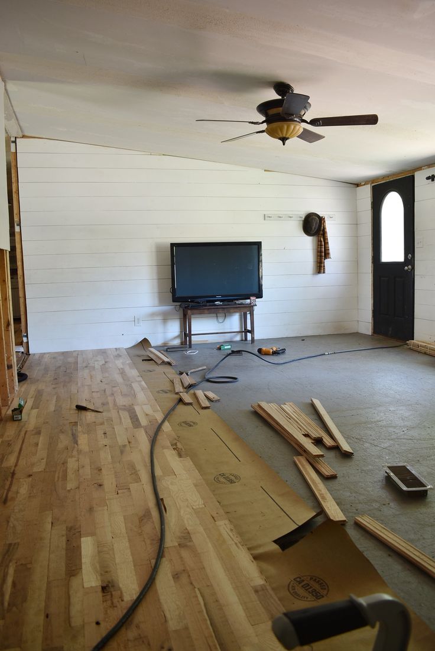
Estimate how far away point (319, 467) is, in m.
2.934
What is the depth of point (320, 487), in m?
2.612
